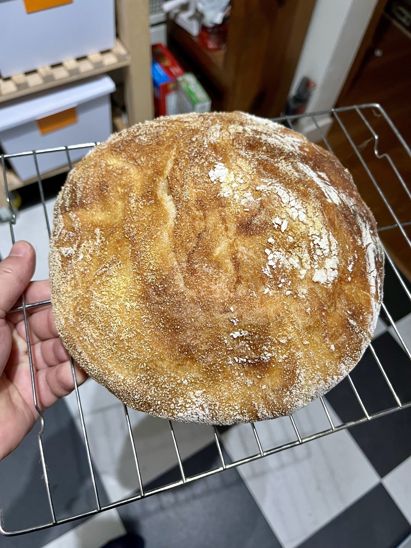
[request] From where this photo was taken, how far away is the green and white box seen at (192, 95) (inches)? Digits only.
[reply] 42
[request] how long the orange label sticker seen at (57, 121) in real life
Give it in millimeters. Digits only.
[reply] 77
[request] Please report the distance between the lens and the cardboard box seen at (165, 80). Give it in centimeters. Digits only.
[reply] 106
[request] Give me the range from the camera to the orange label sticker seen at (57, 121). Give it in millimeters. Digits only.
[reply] 937
